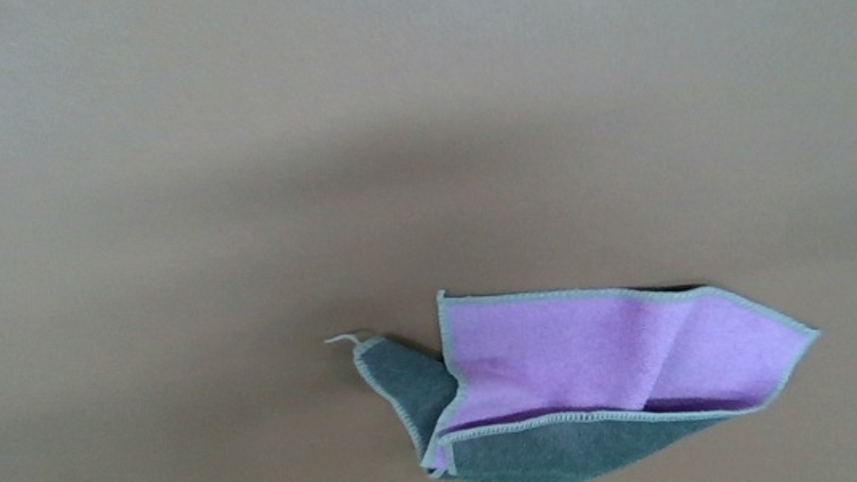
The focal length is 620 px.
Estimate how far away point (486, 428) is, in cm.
37.7
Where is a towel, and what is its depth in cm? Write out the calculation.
Pixel: (563, 386)
Endpoints: (377, 391), (784, 383)
Size in pixels = sqrt((784 - 377)^2 + (391 - 383)^2) = 407 px
Actual size: about 25.1 cm
Distance = focal length * actual size / size in pixels = 620 * 25.1 / 407 = 38.2 cm
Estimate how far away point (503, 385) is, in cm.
38.4
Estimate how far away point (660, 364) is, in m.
0.374
